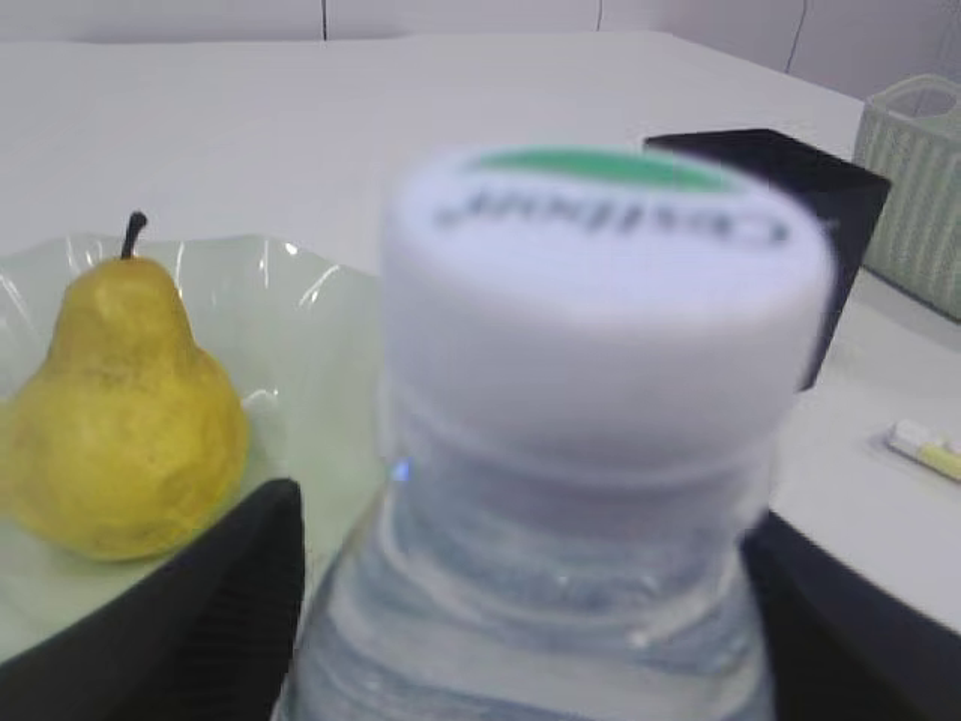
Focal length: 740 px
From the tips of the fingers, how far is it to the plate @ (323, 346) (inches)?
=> 7.7
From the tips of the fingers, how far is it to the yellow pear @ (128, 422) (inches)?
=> 5.4
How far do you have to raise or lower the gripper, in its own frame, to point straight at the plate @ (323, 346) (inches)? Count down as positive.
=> 1.5
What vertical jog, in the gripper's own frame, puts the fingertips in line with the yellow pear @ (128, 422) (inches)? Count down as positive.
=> 1.0
